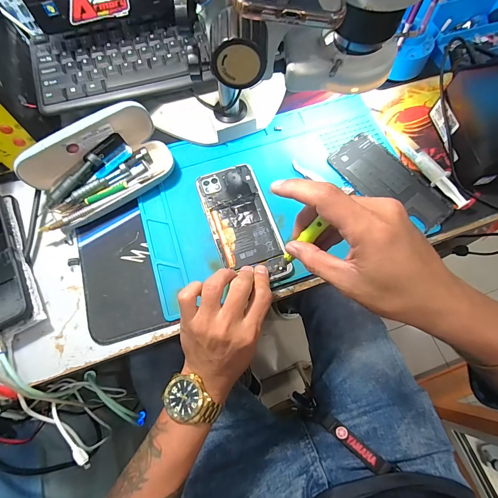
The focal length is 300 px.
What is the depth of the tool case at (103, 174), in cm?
36.0
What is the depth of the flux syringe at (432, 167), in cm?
39.1
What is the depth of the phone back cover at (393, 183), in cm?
39.0
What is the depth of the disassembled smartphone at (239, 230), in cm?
36.4
